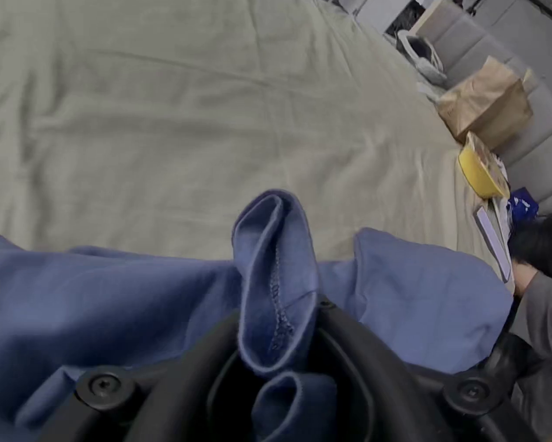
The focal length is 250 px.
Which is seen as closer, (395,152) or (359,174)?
(359,174)

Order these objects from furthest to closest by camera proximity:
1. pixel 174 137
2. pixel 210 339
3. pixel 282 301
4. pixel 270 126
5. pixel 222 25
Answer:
1. pixel 222 25
2. pixel 270 126
3. pixel 174 137
4. pixel 282 301
5. pixel 210 339

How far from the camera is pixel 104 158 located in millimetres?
147

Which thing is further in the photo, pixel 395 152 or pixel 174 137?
pixel 395 152

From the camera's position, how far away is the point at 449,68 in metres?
0.710

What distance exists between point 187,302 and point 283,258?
0.063 meters

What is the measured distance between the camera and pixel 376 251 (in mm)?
176

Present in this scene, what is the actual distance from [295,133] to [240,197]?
102mm

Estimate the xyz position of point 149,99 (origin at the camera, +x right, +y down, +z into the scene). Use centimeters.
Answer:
(-11.3, -10.1, 18.2)

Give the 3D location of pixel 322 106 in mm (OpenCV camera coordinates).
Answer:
(59, -144, 288)

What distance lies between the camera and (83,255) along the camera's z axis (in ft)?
0.382

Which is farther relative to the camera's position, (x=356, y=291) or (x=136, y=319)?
(x=356, y=291)

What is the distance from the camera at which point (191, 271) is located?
0.448 feet

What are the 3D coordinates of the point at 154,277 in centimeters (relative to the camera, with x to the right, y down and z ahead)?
(-6.5, 3.2, 12.3)

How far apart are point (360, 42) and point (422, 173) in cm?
47.4

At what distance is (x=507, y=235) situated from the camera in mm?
431

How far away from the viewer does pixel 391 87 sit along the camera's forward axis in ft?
1.481

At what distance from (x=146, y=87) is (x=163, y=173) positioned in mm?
96

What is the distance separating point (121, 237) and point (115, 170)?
4.9 centimetres

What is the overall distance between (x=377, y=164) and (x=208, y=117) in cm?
20.4

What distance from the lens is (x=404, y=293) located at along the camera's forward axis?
0.156 m

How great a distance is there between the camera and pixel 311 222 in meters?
0.202

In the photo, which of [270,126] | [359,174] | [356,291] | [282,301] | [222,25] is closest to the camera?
[282,301]
